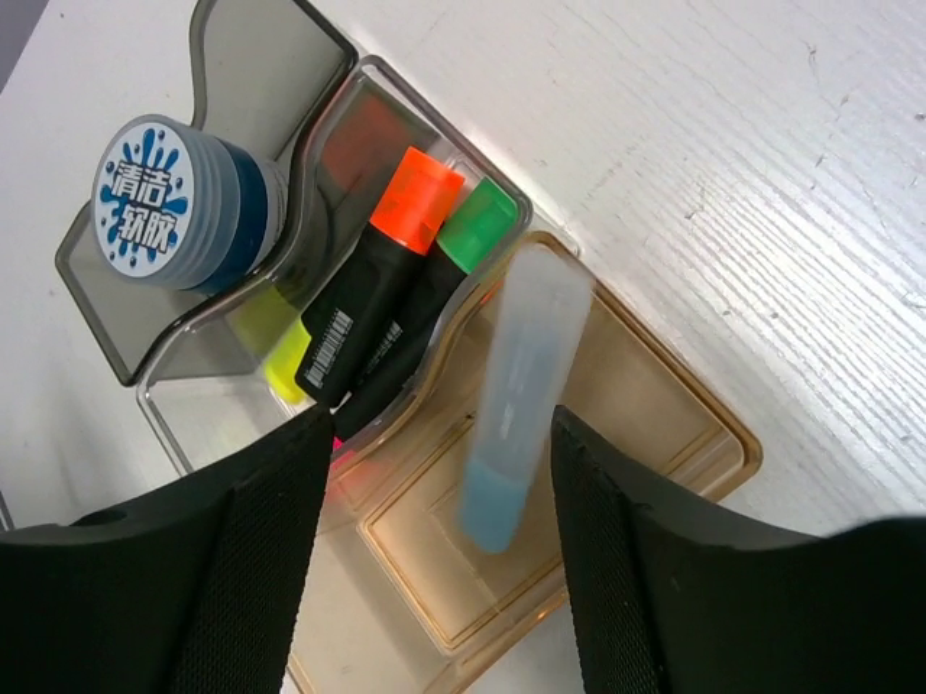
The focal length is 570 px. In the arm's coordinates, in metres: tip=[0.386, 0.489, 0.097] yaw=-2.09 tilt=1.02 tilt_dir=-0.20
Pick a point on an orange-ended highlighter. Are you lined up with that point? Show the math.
Orange-ended highlighter: at (349, 317)
Where the gripper would land if lowered straight down: (535, 410)
Gap right in the image ≈ -0.064 m
Gap up in the image ≈ 0.035 m
Image right, in the arm's axes = (cos(yaw), sin(yaw)) = (cos(-2.09), sin(-2.09)) = (-0.496, -0.868)
Image up, in the arm's axes = (-sin(yaw), cos(yaw)) = (0.868, -0.496)
Move = gap right · image right + gap up · image up = -0.064 · (-0.496, -0.868) + 0.035 · (0.868, -0.496) = (0.062, 0.038) m
New position = tip + move = (0.386, 0.489) + (0.062, 0.038) = (0.448, 0.527) m
Length of the move = √(0.062² + 0.038²) = 0.073 m
Lined up (within 0.02 m)? 0.073 ≥ 0.02, so no
